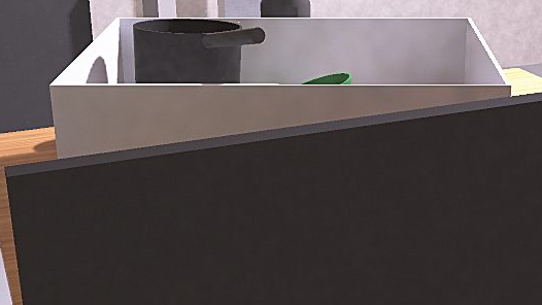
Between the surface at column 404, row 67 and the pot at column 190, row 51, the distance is 0.4 m.
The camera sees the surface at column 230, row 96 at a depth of 1.2 m.
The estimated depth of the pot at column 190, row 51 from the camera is 1.4 m.
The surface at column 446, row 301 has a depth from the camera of 0.8 m.
